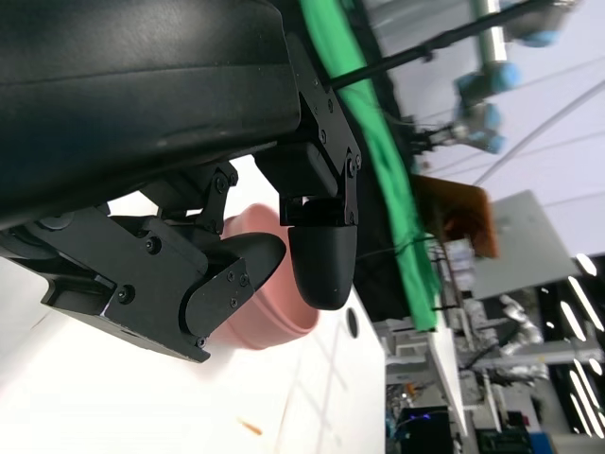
- the point at 417,96 range from camera: 185.2 cm
- nearer to lens (the point at 398,290 / the point at 547,347): the point at 398,290
- the point at 364,251 camera distance: 100.2 cm
- distance from camera to the point at 157,268: 8.8 cm
- the point at 525,65 → the point at 547,347 length: 189.9 cm
